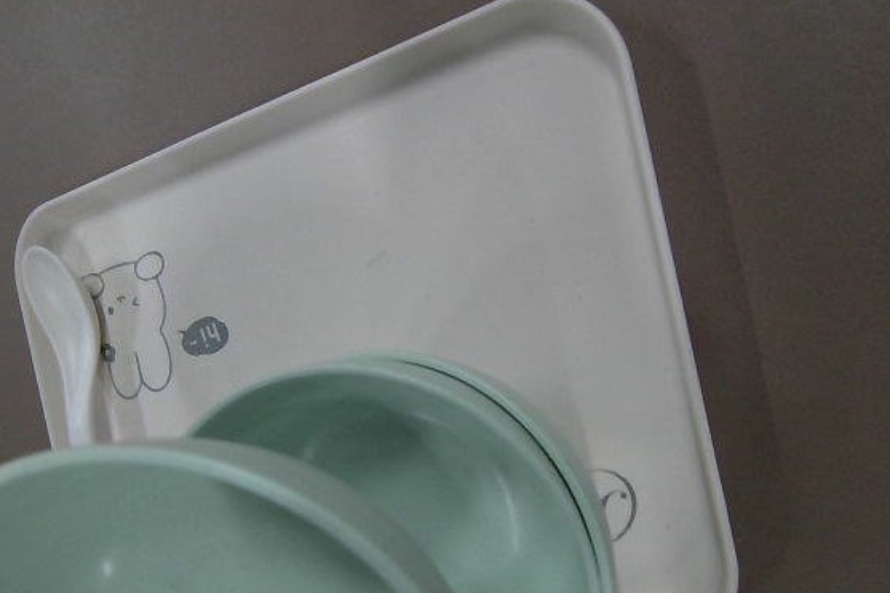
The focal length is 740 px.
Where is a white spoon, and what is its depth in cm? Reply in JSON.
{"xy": [59, 301], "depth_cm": 34.7}
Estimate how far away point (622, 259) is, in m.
0.24
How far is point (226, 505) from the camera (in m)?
0.19
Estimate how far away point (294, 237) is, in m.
0.30
